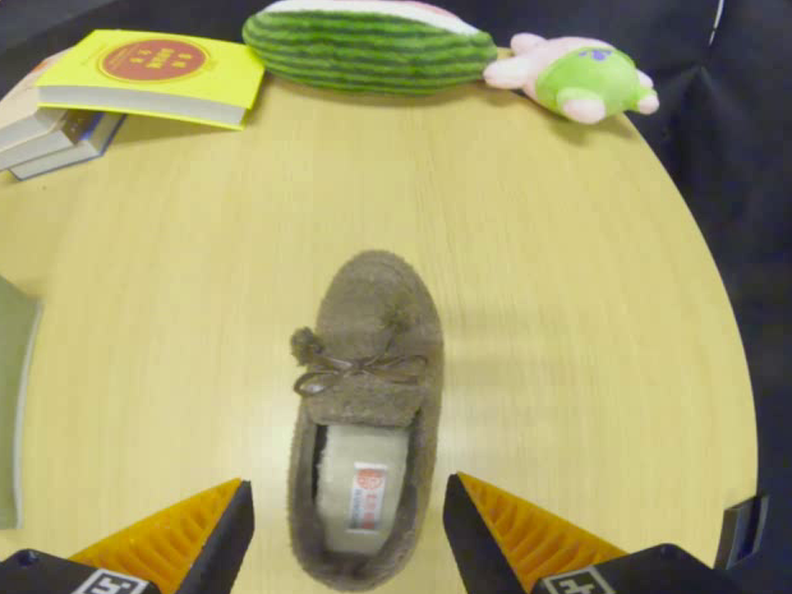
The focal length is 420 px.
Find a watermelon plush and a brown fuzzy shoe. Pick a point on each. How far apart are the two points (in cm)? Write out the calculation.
Watermelon plush: pixel (348, 44), depth: about 32.4 cm
Brown fuzzy shoe: pixel (369, 350), depth: about 22.1 cm
Difference across the image: about 34.0 cm
Depth difference = 32.4 - 22.1 = 10.3 cm
Distance = sqrt(difference across the image^2 + depth difference^2) = sqrt(34.0^2 + 10.3^2) = 35.5 cm
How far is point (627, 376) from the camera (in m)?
0.288
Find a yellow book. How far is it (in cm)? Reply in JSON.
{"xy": [137, 73], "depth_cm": 35.1}
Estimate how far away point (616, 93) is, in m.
0.298
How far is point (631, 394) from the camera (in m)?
0.283
